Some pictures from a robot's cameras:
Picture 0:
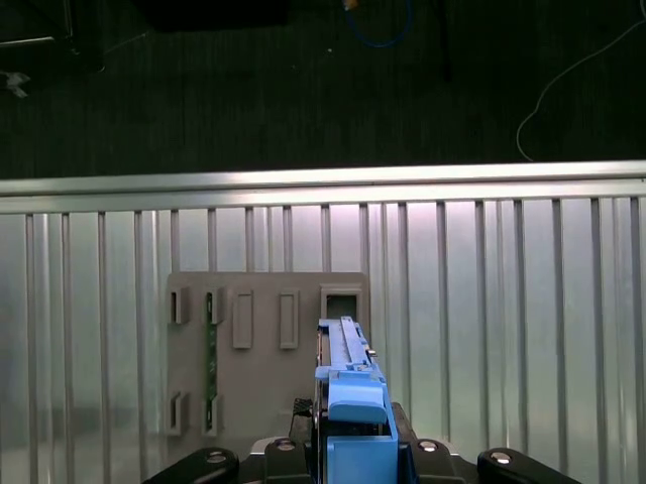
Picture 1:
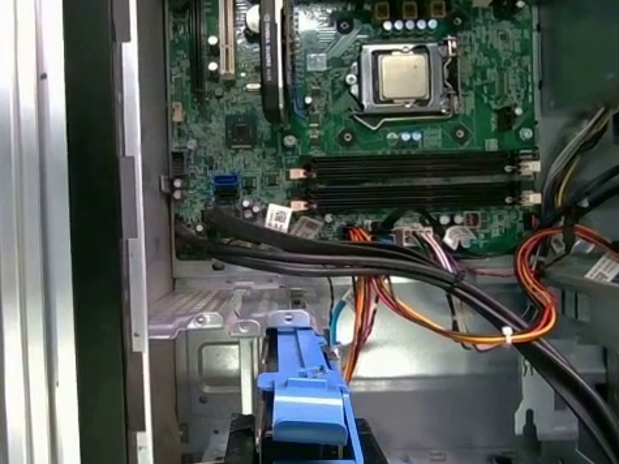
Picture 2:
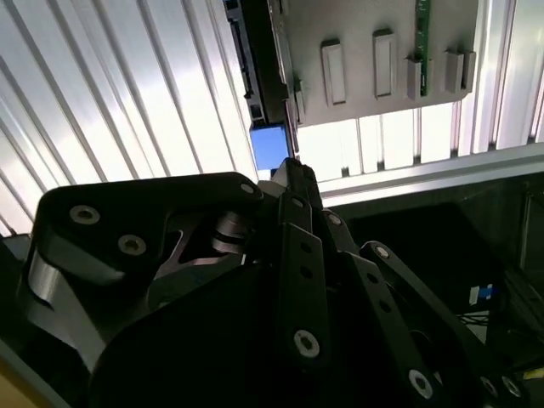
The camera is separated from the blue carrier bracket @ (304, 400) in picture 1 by 126 millimeters.
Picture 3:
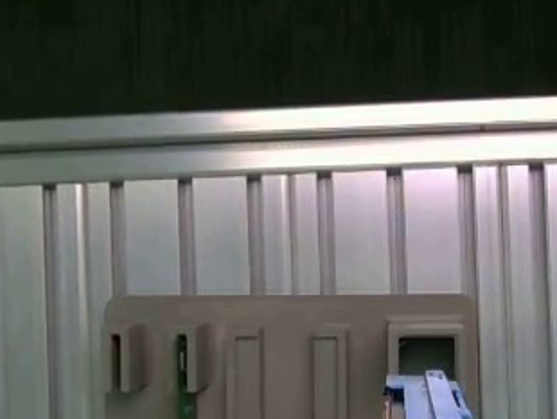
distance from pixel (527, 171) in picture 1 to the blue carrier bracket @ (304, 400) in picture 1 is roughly 266 millimeters
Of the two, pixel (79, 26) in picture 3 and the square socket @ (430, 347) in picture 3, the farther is pixel (79, 26) in picture 3.
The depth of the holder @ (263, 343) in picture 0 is 405 millimeters.
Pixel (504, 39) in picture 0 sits 1235 millimeters from the camera.
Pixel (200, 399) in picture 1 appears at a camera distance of 359 millimeters.
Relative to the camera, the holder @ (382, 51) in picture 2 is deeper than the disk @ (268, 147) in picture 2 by 99 millimeters.
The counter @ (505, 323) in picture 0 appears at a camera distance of 410 millimeters.
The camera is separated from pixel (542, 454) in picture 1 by 360 millimeters.
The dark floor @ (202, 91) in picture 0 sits 1244 millimeters from the camera.
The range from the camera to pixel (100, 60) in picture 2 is 326 millimeters.
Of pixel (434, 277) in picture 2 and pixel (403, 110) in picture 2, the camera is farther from pixel (434, 277) in picture 2.
